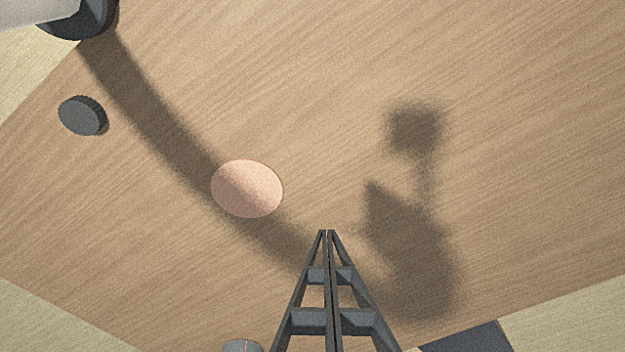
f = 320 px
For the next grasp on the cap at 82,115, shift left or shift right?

left

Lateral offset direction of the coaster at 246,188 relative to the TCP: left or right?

left

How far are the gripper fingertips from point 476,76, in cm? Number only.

29.4

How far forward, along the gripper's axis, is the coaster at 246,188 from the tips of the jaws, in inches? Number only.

9.2

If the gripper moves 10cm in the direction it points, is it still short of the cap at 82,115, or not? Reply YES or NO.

YES

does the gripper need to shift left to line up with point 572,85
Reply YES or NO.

NO

